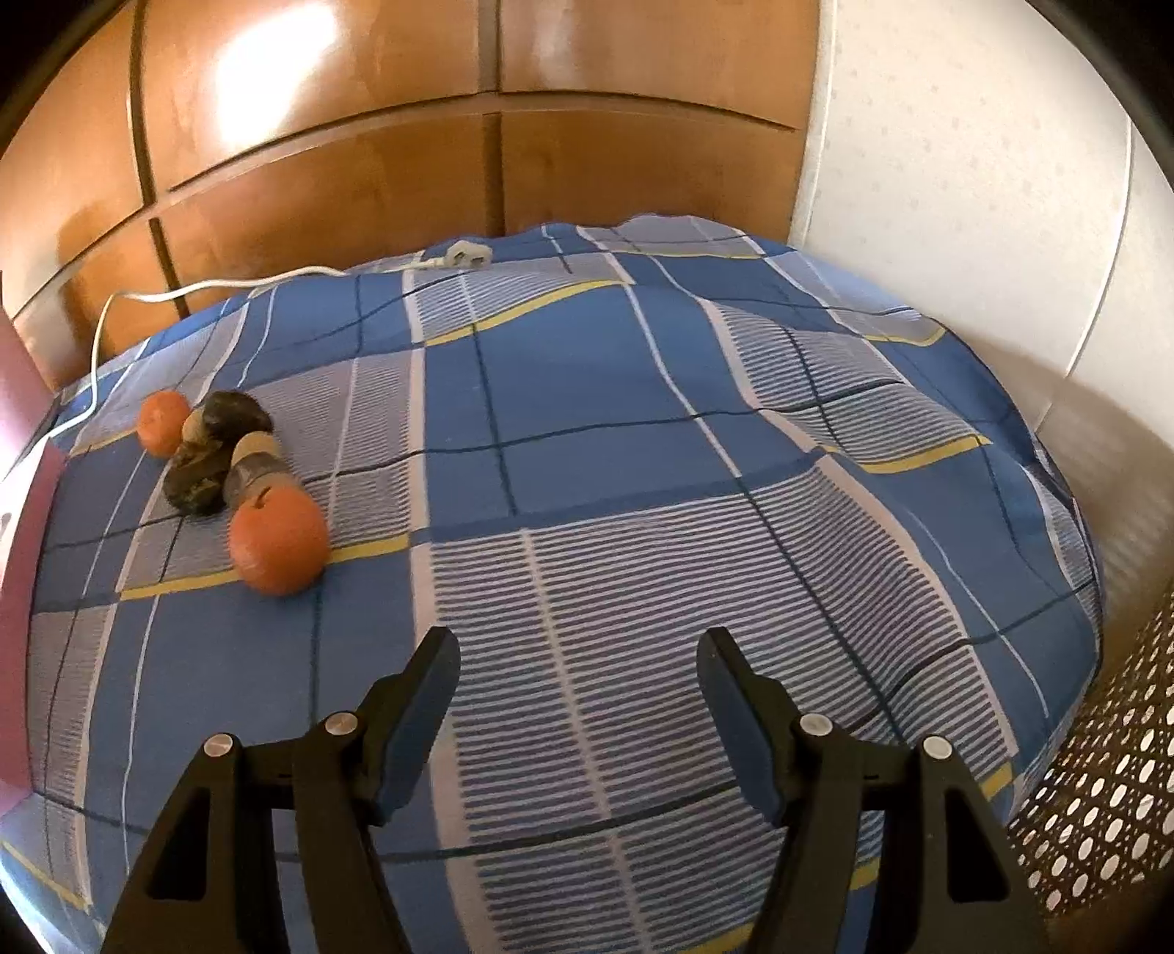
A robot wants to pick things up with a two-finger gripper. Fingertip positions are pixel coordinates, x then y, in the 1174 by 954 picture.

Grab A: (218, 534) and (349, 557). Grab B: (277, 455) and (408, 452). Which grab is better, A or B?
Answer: A

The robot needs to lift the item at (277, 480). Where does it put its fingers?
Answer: [[225, 577], [338, 495]]

